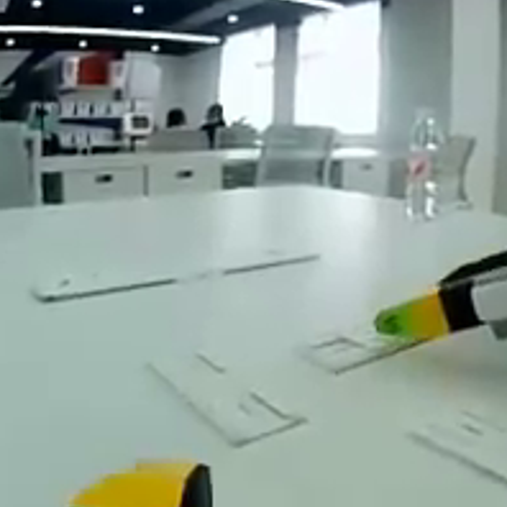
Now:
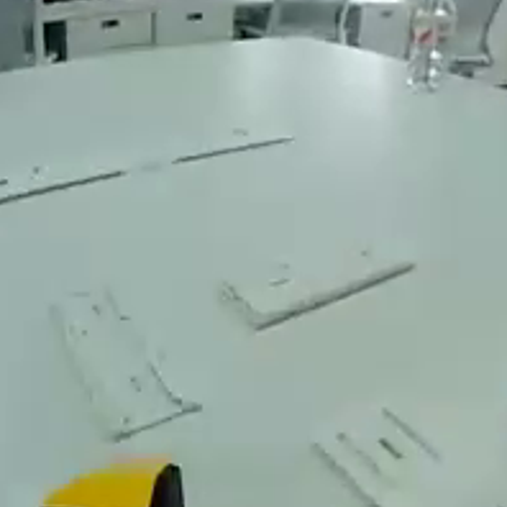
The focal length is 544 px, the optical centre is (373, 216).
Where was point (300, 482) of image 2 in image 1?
[406, 463]
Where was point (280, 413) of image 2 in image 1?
[374, 425]
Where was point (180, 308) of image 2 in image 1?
[265, 367]
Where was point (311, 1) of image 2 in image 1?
[293, 157]
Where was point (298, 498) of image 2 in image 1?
[407, 473]
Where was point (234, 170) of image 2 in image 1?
[276, 279]
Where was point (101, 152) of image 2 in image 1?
[148, 267]
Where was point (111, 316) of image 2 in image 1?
[204, 374]
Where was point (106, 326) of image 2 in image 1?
[202, 380]
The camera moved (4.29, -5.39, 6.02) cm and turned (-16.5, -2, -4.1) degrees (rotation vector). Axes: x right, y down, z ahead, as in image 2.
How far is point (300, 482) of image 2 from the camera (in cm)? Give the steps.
In image 1: (406, 463)
Lens distortion: too large to triangulate
Depth by eye ≈ 17.8 cm
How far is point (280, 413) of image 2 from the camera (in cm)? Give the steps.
In image 1: (374, 425)
Lens distortion: too large to triangulate
Depth by eye ≈ 20.9 cm
